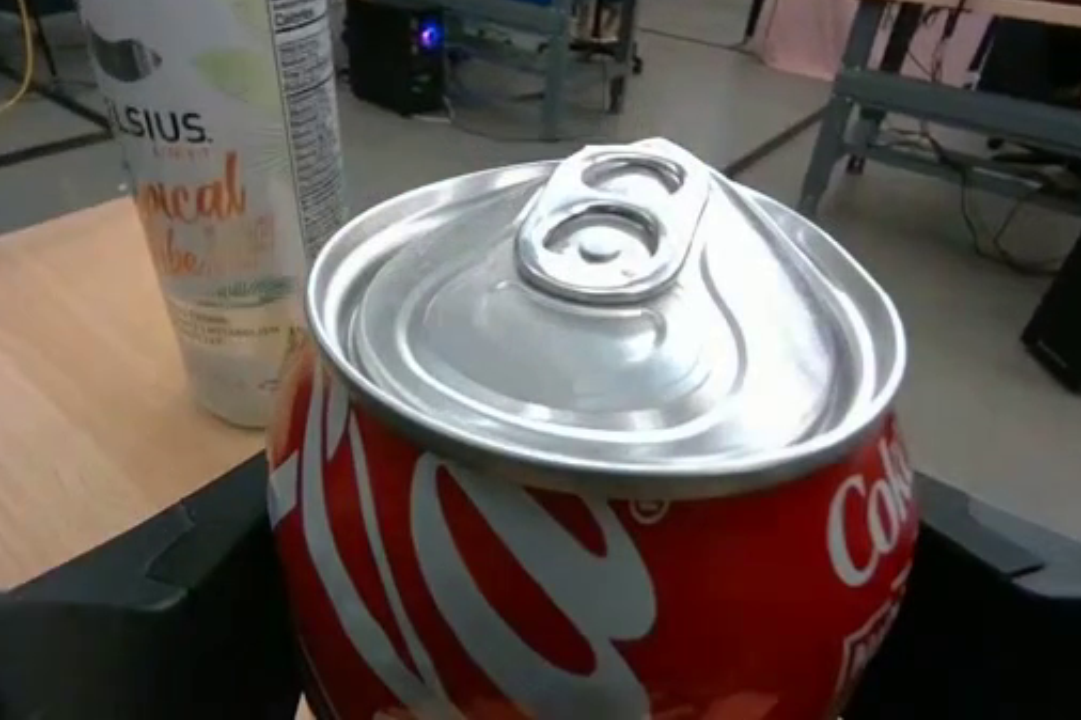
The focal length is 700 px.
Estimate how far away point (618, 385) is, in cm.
6.3
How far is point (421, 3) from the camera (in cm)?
312.8
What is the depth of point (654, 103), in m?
3.582
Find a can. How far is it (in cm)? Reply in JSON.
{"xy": [201, 18], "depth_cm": 14.6}
